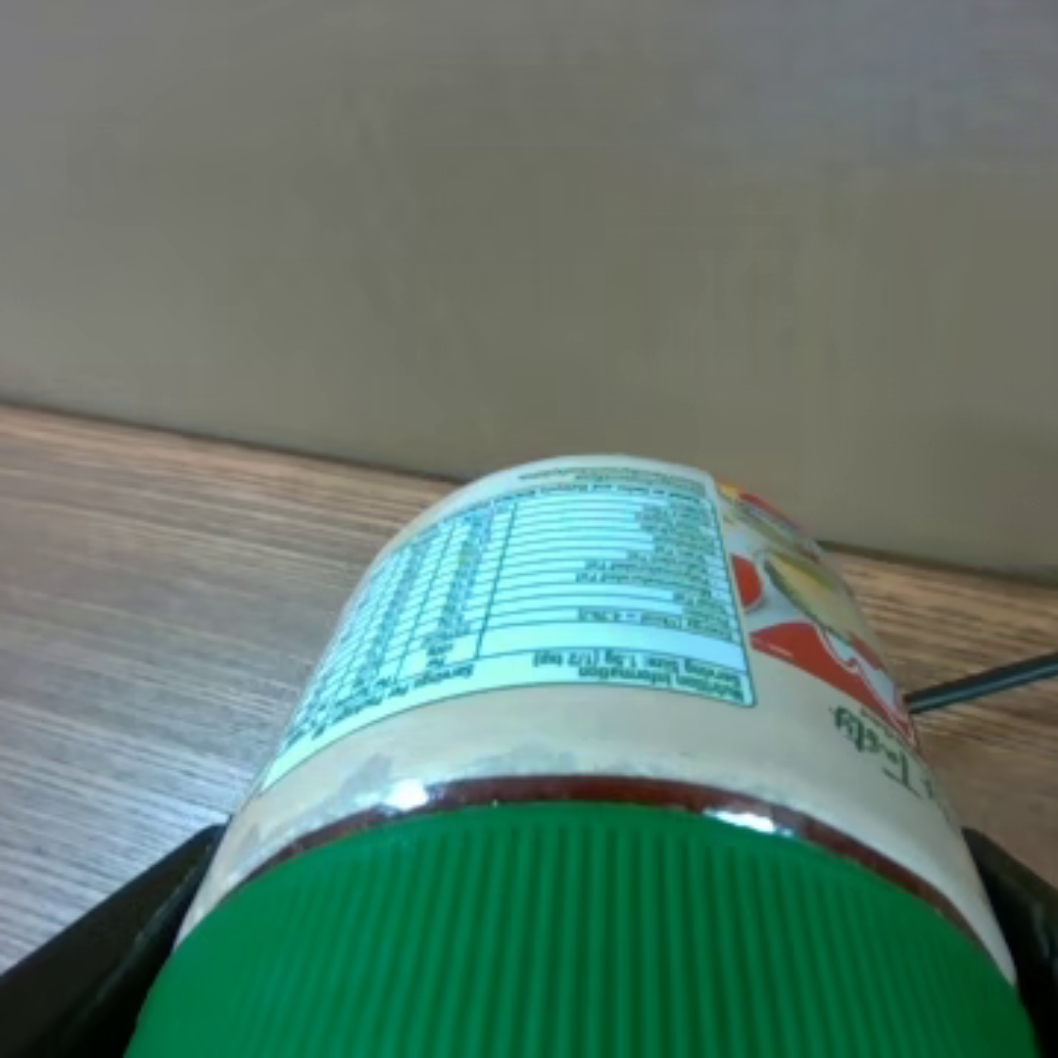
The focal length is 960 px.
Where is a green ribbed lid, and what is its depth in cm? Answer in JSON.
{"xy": [583, 930], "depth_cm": 5.5}
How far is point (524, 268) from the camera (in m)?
0.206
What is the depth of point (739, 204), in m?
0.172
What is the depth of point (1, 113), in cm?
21.6
